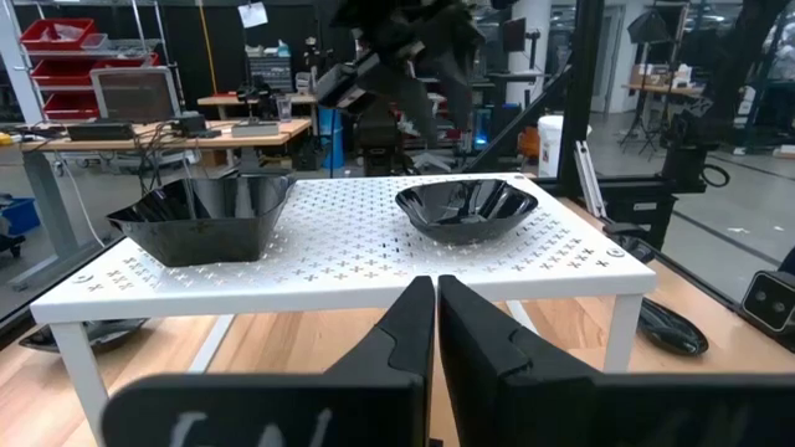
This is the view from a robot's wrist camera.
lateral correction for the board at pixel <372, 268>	Left.
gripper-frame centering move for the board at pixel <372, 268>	Left: 26 millimeters; down: 42 millimeters.
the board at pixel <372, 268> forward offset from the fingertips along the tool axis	105 millimeters.
